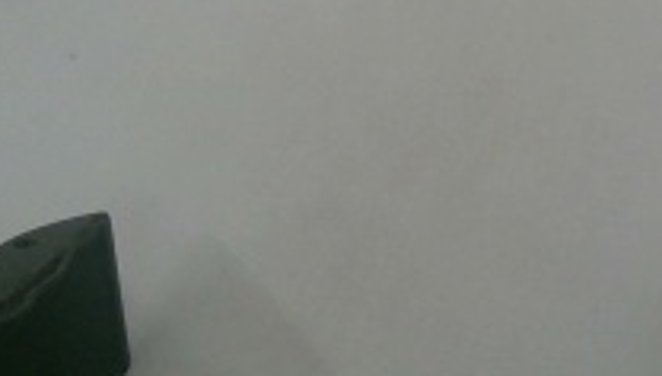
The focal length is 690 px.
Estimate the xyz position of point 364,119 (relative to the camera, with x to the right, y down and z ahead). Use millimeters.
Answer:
(6, -11, 115)

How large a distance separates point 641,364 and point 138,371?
7.0cm

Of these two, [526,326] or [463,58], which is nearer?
[526,326]

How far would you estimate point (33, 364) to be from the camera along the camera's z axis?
0.225ft

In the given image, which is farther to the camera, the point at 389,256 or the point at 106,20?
the point at 106,20

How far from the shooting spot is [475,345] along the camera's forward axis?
9.6 cm

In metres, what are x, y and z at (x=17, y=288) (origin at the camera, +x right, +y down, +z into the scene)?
(-0.029, 0.010, 0.068)

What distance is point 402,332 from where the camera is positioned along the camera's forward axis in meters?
0.10

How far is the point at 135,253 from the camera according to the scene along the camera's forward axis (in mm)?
109

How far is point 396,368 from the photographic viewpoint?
0.10 m

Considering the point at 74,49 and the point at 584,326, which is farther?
the point at 74,49

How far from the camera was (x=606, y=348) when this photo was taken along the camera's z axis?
9.5cm

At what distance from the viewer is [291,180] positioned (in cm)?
11.0

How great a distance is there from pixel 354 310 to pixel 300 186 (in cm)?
2.2

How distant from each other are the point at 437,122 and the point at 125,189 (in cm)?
5.1

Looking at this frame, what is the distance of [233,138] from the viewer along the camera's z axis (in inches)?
4.50

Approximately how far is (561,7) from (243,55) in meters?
0.06

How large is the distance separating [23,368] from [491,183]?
0.07 meters

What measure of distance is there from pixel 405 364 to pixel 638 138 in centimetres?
5.3

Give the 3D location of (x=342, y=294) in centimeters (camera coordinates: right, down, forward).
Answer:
(0.2, 1.6, 10.2)

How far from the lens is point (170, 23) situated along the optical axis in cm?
12.6
